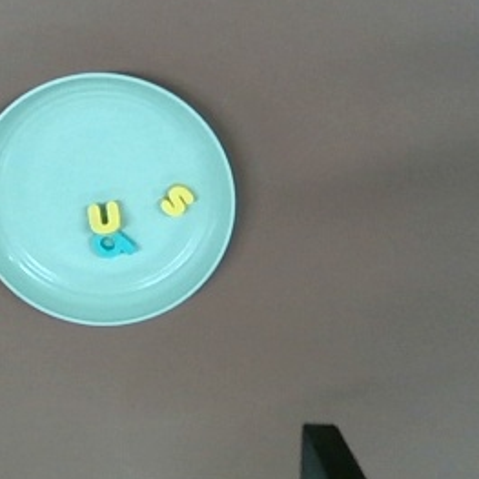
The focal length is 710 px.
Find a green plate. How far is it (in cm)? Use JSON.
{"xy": [19, 235], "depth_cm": 54.9}
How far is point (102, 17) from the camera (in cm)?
50.4
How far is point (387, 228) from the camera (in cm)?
54.9
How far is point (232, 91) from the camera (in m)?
0.52
